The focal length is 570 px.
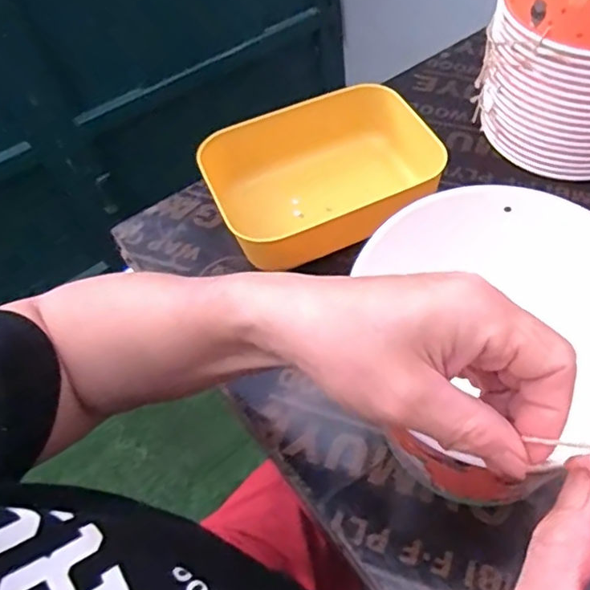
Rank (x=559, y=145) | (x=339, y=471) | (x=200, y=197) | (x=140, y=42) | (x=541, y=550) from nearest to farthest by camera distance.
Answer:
(x=541, y=550)
(x=339, y=471)
(x=559, y=145)
(x=200, y=197)
(x=140, y=42)

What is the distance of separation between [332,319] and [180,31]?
3.999ft

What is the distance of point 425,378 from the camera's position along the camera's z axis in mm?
211

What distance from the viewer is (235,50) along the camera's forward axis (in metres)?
1.375

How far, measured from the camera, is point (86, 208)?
1453 millimetres

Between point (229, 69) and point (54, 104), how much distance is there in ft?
1.344

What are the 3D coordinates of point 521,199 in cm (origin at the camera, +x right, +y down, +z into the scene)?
(13.3, -5.7, 31.7)

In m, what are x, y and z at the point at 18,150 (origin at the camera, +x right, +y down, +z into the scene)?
(-0.576, -0.313, 1.264)

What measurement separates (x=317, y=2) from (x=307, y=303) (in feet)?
4.517

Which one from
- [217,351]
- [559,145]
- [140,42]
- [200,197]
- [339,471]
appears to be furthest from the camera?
[140,42]

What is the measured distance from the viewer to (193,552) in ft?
0.984

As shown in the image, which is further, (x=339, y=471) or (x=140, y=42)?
(x=140, y=42)

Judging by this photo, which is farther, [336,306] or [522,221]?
[522,221]

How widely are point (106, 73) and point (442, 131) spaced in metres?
0.942

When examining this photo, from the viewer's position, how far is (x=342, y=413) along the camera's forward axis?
1.312ft

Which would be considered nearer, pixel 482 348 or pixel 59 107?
pixel 482 348

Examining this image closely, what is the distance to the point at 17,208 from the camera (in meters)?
1.350

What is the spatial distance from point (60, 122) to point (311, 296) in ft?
4.031

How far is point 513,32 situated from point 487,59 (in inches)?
1.95

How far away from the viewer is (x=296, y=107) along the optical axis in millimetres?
518

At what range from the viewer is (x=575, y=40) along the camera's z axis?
401 millimetres

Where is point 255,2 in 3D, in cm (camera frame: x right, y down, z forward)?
(-8.7, -69.4, 131.7)

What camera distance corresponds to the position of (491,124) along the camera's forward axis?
1.717 feet
